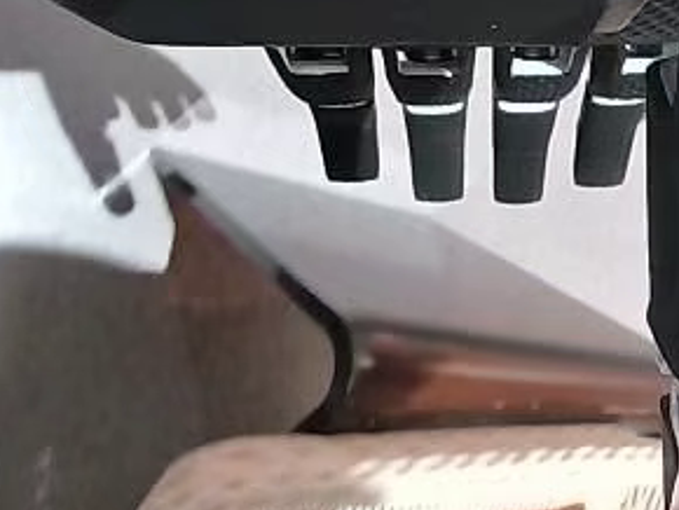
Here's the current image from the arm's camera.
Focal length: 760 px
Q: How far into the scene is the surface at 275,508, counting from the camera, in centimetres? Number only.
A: 23.2
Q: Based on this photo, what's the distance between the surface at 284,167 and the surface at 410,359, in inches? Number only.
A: 14.0
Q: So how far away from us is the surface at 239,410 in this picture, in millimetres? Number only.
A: 646
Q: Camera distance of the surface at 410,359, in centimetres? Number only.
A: 31.4
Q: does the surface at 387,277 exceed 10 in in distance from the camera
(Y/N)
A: Y
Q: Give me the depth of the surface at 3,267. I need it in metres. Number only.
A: 0.556
